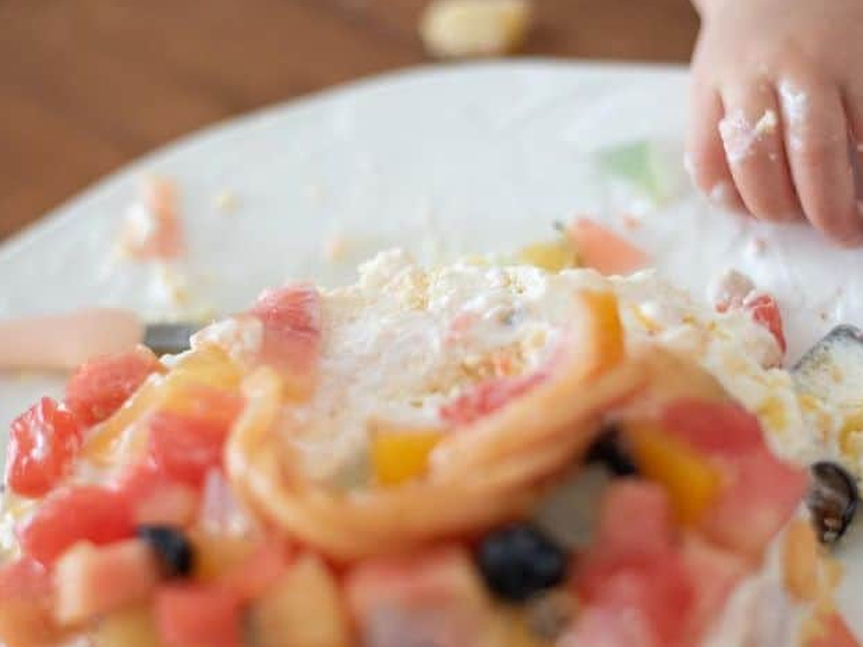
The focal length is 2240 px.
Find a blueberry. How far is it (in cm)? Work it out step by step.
Position in the image: (520, 562)
Opposite edges: (477, 558), (563, 568)
Span in pixels = sqrt((563 - 477)^2 + (568 - 558)^2) = 87 px
True span: about 1.4 cm
Depth = focal length * true span / span in pixels = 2240 * 1.4 / 87 = 36.0 cm
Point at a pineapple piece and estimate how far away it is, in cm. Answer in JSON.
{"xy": [304, 615], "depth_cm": 35.7}
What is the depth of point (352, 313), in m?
0.417
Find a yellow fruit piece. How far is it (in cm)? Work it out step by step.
Position in the image: (163, 398)
Opposite edges: (84, 451), (229, 354)
Span in pixels = sqrt((229 - 84)^2 + (451 - 354)^2) = 174 px
True span: about 3.1 cm
Depth = focal length * true span / span in pixels = 2240 * 3.1 / 174 = 39.9 cm
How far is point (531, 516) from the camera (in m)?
0.362
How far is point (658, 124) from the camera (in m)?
0.493
